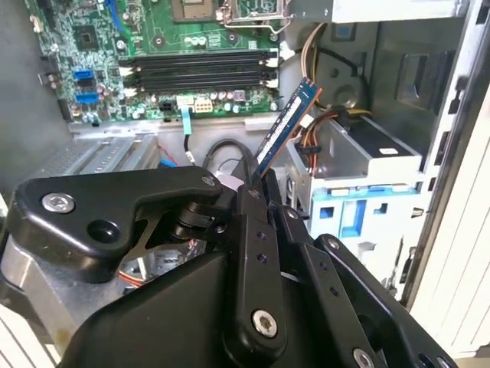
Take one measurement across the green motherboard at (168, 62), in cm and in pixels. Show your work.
Physical size: about 23.2 cm
Edge pixels: (47, 62), (276, 62)
Apparent size = 276 - 47 = 229 px
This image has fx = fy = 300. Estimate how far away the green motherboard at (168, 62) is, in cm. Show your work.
Depth = focal length * physical size / apparent size = 300 * 23.2 / 229 = 30.4 cm
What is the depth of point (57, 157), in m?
0.309
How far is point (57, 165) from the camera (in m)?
0.291
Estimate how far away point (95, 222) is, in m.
0.068
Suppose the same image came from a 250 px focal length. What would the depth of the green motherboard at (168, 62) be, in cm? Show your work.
Depth = focal length * physical size / apparent size = 250 * 23.2 / 229 = 25.3 cm
